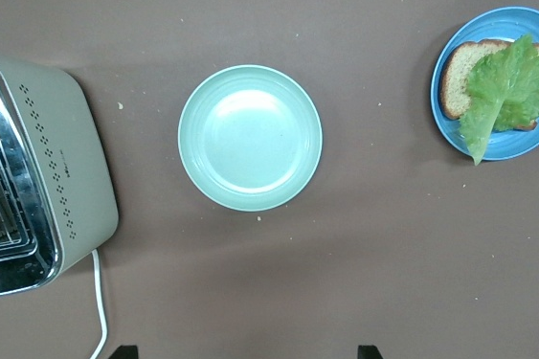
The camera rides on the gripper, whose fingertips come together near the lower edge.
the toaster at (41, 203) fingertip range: 0.312m
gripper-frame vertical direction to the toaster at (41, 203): up
